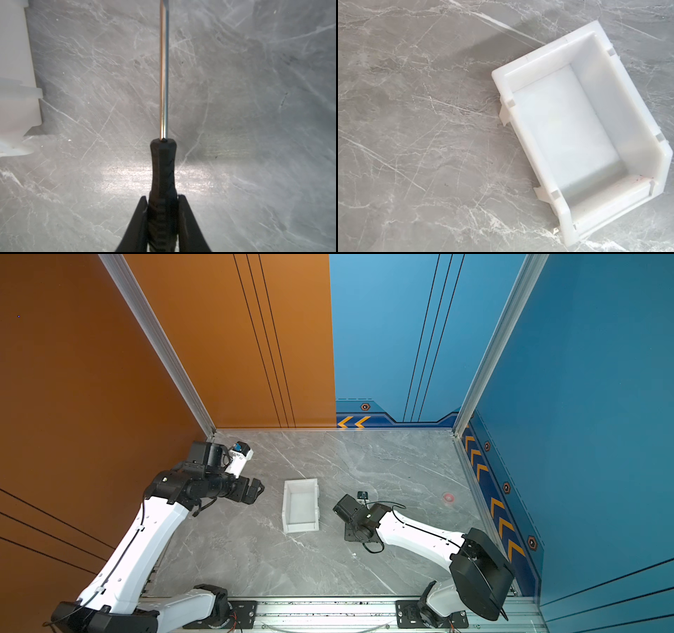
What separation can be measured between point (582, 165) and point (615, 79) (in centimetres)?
10.2

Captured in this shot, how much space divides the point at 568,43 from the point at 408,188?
232 mm

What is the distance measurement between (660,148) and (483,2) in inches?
10.43

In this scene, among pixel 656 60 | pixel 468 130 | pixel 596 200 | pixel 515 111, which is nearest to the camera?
pixel 515 111

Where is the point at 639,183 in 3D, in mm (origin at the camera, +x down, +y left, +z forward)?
(56, -140, 305)

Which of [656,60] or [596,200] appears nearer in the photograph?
[596,200]

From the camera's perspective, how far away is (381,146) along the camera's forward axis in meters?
0.33

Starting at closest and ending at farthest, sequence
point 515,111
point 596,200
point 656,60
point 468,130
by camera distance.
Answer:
point 515,111, point 596,200, point 468,130, point 656,60

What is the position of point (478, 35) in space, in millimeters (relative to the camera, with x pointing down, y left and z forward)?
(-109, 37, 362)

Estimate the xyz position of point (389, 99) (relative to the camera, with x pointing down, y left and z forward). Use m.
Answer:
(-0.031, 0.145, 0.339)

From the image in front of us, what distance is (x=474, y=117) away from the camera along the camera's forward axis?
343 millimetres

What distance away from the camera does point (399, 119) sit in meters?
0.34

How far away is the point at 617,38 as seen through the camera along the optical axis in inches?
14.69

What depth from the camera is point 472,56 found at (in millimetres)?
356

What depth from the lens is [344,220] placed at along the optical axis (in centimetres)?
31.1

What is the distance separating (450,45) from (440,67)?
0.098 feet

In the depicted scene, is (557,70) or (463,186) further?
(557,70)

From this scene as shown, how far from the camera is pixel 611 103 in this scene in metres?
0.31

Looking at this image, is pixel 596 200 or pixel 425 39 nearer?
pixel 596 200

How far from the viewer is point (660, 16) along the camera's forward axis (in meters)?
0.38

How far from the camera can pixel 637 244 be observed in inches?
12.95

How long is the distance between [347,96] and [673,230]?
41.6 cm

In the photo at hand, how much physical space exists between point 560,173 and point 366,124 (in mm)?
239
